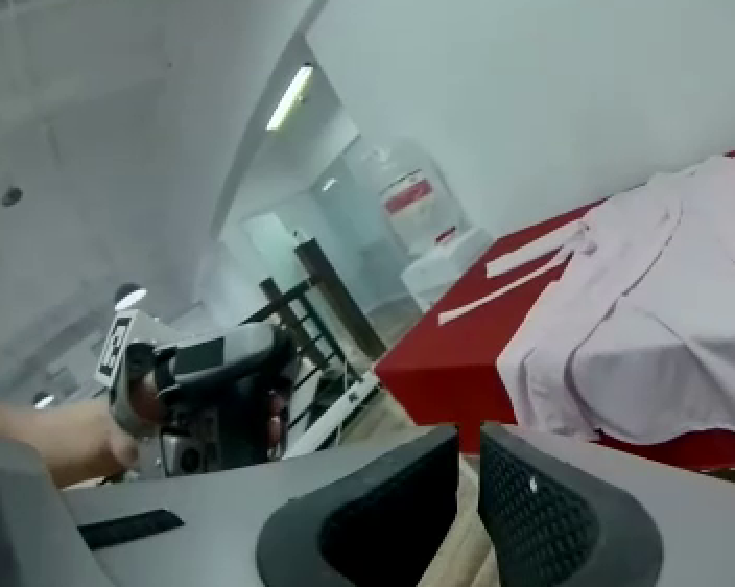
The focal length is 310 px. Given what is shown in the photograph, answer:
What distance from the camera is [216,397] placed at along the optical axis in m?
0.221

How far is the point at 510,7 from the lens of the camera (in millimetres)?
713

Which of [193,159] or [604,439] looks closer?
[604,439]

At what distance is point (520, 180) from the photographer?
3.308 ft

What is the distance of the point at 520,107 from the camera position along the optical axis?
872 mm

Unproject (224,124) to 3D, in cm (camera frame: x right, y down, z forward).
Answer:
(-114.4, -124.2, 225.3)

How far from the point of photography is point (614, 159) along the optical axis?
0.733 meters

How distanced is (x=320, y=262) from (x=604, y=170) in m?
2.100

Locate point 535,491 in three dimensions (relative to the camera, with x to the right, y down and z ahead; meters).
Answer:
(0.041, 0.054, 0.068)

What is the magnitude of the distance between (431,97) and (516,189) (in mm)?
501

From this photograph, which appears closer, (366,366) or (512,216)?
(512,216)

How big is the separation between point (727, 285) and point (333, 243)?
478.1 centimetres

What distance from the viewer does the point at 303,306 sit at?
2.496 meters

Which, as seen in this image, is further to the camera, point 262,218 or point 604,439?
point 262,218

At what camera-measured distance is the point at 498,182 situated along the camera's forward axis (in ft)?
3.546

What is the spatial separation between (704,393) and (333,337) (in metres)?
2.394

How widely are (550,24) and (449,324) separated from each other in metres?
0.962

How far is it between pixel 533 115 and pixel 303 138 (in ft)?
12.458

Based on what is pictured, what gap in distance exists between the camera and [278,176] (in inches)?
175.46

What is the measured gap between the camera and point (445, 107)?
42.32 inches

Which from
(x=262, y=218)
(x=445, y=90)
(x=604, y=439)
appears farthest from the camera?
(x=262, y=218)

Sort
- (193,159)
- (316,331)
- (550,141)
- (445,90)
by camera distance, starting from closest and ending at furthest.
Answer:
(550,141) → (445,90) → (316,331) → (193,159)

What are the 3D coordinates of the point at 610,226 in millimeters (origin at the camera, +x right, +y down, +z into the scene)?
(538, -150, 560)
